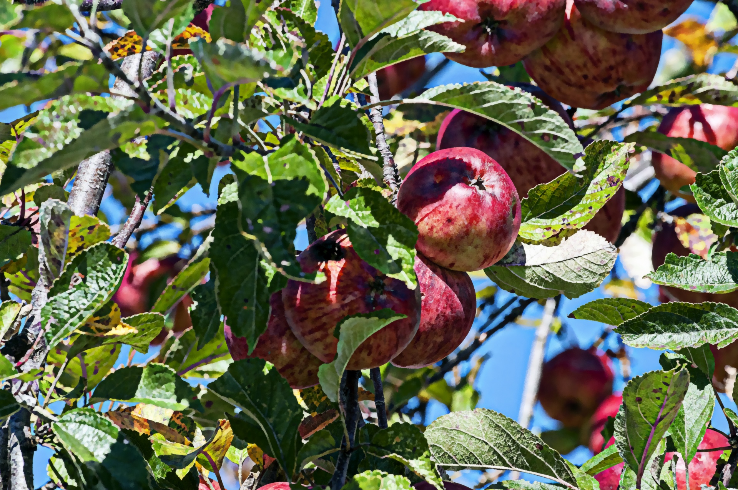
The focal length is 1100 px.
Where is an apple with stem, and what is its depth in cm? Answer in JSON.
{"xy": [348, 300], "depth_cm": 61.0}
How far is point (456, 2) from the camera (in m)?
0.816
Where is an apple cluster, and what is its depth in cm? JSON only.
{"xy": [442, 263], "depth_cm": 66.2}
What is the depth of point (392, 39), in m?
0.607
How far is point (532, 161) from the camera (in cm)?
83.5
